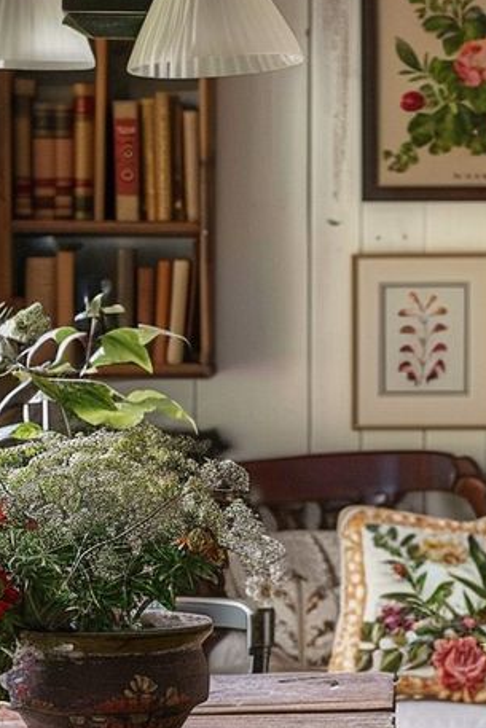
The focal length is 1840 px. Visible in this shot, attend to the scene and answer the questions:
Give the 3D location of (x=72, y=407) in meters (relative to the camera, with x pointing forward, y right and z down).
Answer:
(2.81, -0.26, 0.07)

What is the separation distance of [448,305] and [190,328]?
2.18 feet

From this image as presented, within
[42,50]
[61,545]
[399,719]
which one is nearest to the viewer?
[61,545]

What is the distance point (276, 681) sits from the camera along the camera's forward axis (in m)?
3.05

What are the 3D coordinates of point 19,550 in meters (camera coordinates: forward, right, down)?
(2.44, -0.29, 0.25)

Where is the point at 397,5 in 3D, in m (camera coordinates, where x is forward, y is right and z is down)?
(4.64, 0.39, -0.90)

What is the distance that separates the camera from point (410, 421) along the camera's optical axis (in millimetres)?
4680

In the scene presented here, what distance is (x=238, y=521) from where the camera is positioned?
250 centimetres

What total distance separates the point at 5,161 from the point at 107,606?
6.84ft

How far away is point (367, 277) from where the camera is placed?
4679mm

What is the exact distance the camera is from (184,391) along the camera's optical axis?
187 inches

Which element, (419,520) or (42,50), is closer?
(42,50)

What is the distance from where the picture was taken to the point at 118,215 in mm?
4492

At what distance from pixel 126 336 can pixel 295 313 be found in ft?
6.27

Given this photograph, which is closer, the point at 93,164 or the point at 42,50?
the point at 42,50

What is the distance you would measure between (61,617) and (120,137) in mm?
2190

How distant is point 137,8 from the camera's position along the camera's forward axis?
3021 mm

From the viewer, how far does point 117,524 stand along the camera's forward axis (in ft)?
8.03

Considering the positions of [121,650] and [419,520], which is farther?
[419,520]

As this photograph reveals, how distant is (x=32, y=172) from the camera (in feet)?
14.7

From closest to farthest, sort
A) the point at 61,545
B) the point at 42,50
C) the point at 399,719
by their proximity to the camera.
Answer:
1. the point at 61,545
2. the point at 42,50
3. the point at 399,719

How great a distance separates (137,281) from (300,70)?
0.68 m

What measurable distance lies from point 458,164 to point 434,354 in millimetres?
481
